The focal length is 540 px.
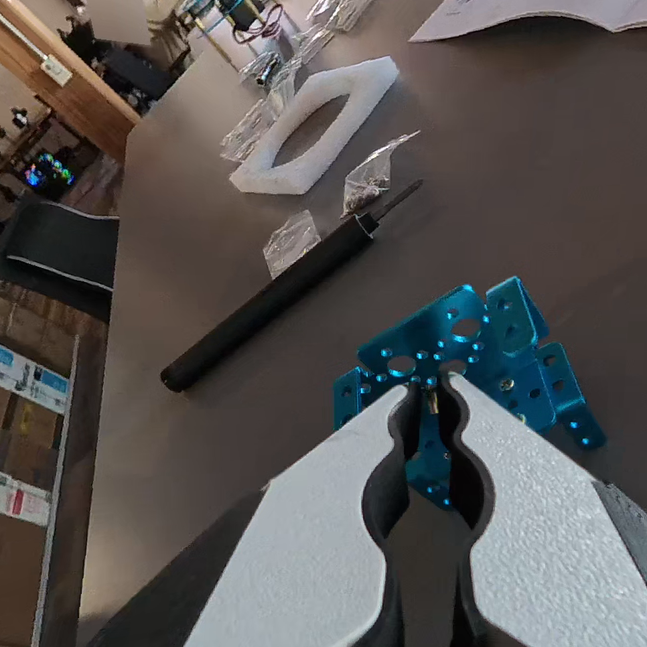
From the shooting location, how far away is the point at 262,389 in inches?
11.64

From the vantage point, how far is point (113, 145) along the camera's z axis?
157.92 inches

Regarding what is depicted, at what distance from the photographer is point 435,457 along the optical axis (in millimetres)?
148

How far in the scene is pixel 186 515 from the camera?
27.2 cm

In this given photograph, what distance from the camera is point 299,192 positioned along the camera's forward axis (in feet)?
1.347

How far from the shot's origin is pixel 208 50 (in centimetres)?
102.3

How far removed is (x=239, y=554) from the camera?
3.18 inches

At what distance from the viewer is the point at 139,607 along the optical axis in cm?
7.4

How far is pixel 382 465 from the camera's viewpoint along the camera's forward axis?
0.098 m
